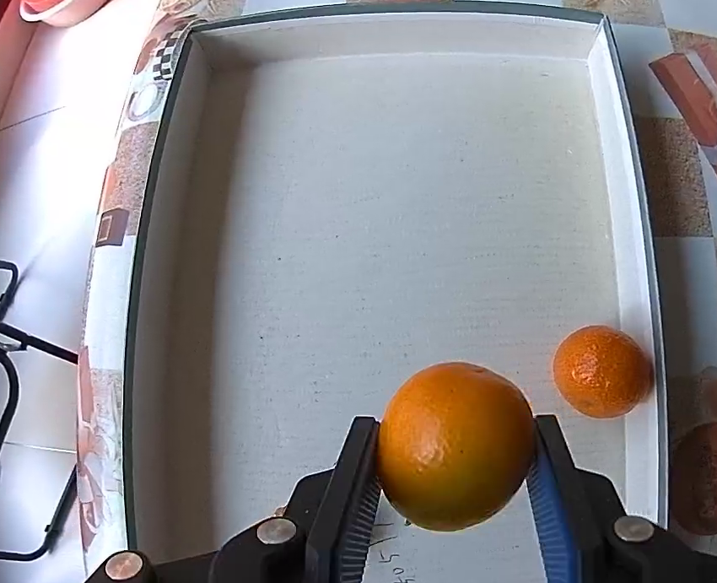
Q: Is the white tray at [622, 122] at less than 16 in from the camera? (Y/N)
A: Y
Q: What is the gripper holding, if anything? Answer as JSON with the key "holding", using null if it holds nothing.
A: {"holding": "orange"}
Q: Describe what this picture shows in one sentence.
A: A black gripper holds an orange fruit over a shallow white box on a patterned tablecloth, with a smaller orange fruit resting against the box's right side.
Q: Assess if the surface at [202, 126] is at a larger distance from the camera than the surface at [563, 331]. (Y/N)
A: Y
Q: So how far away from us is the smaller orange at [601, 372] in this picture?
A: 6.5 in
